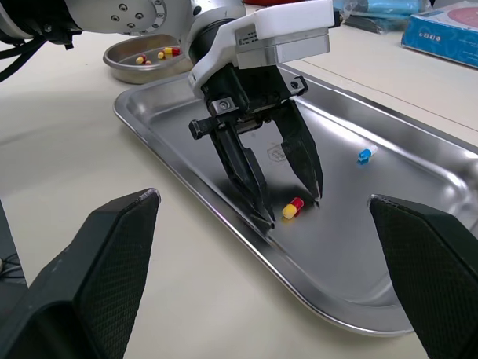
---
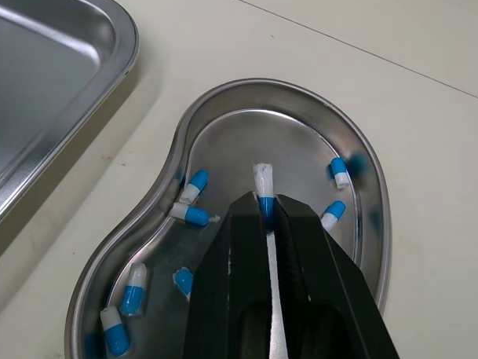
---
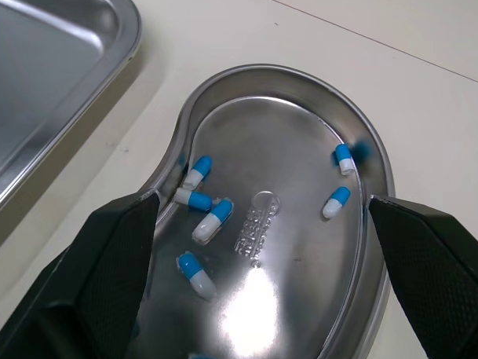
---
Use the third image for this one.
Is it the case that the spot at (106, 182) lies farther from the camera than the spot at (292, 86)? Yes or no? No.
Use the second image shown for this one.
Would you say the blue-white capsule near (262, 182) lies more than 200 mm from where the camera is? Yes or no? No.
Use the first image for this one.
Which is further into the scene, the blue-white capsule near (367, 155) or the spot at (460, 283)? The blue-white capsule near (367, 155).
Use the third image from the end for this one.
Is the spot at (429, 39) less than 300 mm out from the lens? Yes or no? No.
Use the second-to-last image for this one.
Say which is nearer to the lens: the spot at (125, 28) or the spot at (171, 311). The spot at (171, 311).
